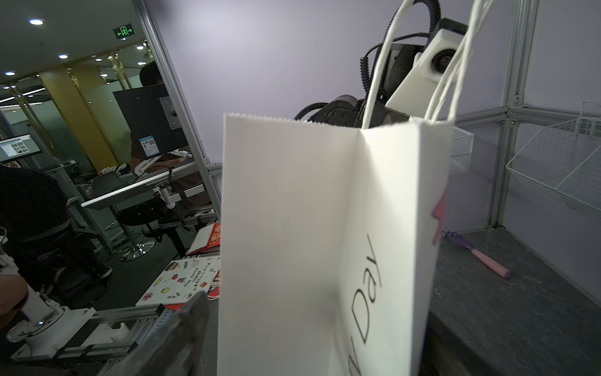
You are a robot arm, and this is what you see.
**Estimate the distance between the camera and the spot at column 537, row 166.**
Depth: 60.0 centimeters.

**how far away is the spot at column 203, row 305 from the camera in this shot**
The depth is 9.7 centimeters.

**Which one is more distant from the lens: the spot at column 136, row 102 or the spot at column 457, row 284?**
The farther one is the spot at column 136, row 102.

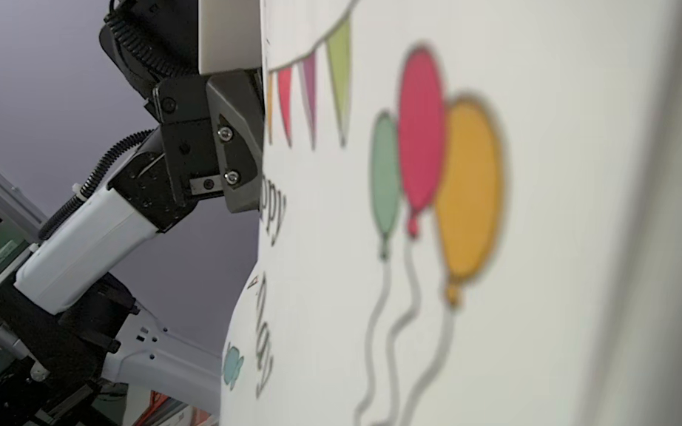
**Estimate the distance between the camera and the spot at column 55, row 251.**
Depth: 39.0 centimeters.

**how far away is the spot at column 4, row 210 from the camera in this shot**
The depth is 74.1 centimeters.

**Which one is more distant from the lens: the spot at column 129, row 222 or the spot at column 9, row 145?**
The farther one is the spot at column 9, row 145.

